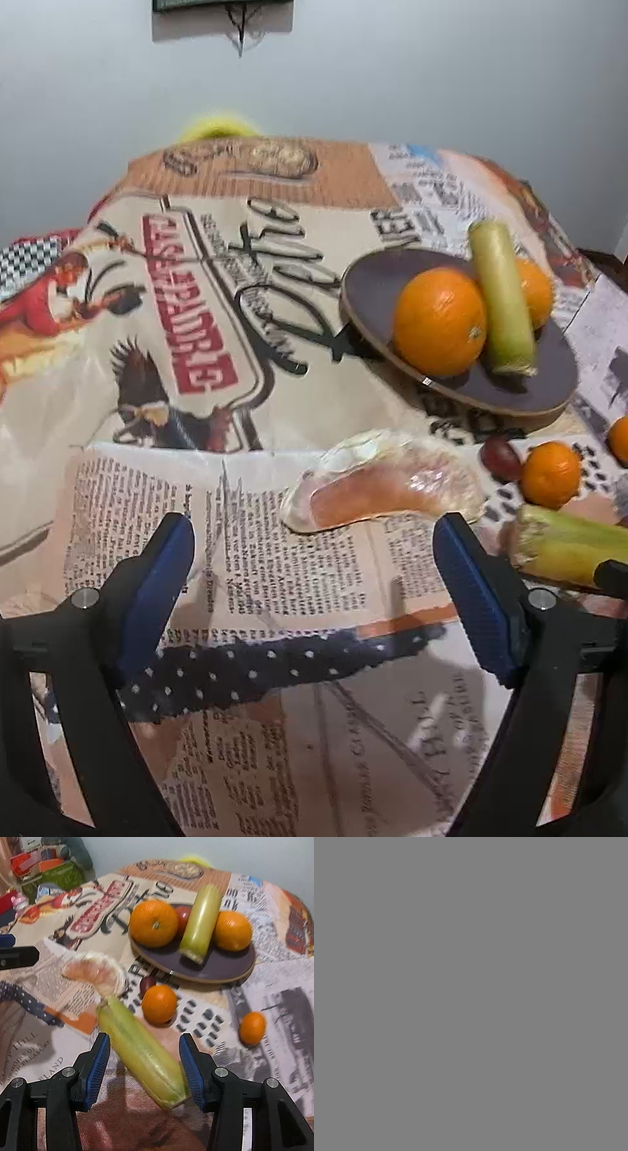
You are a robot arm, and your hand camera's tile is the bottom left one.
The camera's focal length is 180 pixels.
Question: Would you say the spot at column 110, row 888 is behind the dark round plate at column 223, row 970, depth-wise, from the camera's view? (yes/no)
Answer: yes

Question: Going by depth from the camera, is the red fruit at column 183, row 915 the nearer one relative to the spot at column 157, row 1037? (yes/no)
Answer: no

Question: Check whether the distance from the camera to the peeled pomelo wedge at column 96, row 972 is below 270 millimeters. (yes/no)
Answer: yes

